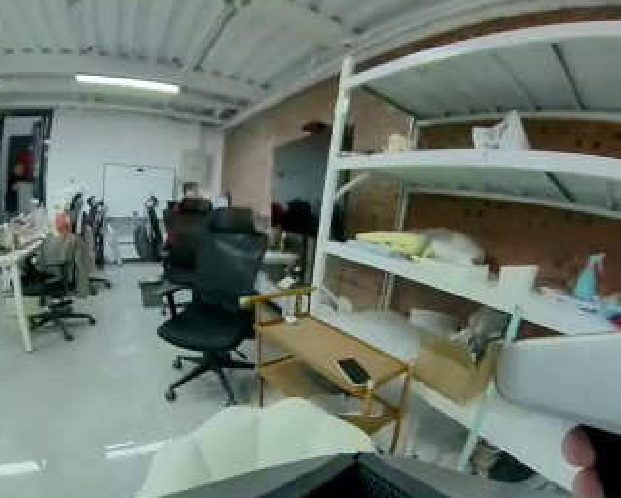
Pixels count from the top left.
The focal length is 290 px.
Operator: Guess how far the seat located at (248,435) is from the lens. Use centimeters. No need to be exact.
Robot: 84 cm
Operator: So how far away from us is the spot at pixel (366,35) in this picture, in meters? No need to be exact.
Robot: 2.14 m
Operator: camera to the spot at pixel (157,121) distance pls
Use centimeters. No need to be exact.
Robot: 479 cm
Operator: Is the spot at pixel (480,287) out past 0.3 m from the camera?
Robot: Yes
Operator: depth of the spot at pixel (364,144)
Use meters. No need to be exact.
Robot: 2.31 m
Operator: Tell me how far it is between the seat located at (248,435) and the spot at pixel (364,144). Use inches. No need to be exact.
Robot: 85 in
